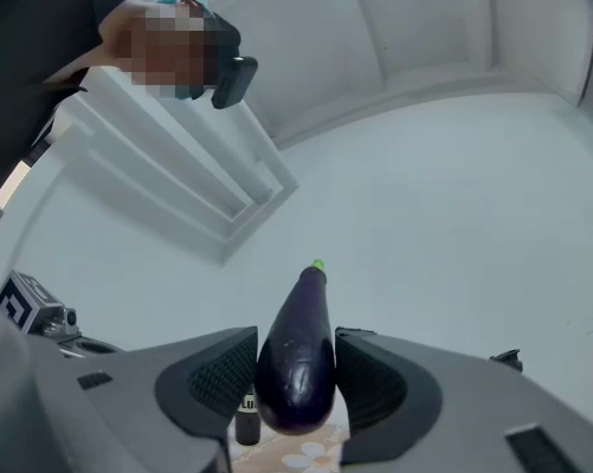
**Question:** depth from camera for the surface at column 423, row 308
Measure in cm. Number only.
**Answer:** 49.8

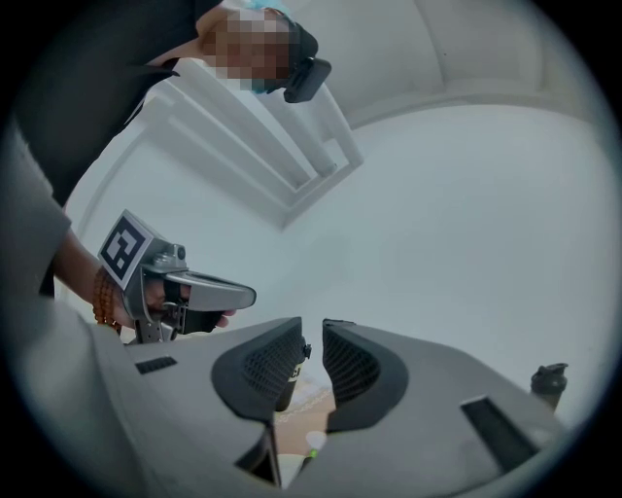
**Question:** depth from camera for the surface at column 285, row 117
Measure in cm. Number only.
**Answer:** 62.3

